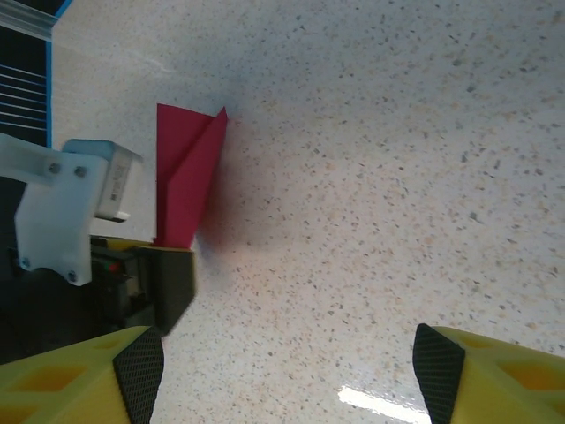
Question: So how far away from us is the spot at pixel (139, 212) in this picture? Answer in a sentence.
Answer: It's about 420 mm away.

Question: So how far away from us is the spot at pixel (153, 401) in this picture? Answer in a sentence.
Answer: It's about 90 mm away.

Question: So how far away from us is the spot at pixel (286, 277) in this picture? Answer in a sentence.
Answer: It's about 265 mm away.

Question: So how far away from us is the spot at pixel (222, 46) in this picture? Answer in a sentence.
Answer: It's about 321 mm away.

Question: So how far away from us is the spot at pixel (93, 87) in this picture? Answer in a sentence.
Answer: It's about 527 mm away.

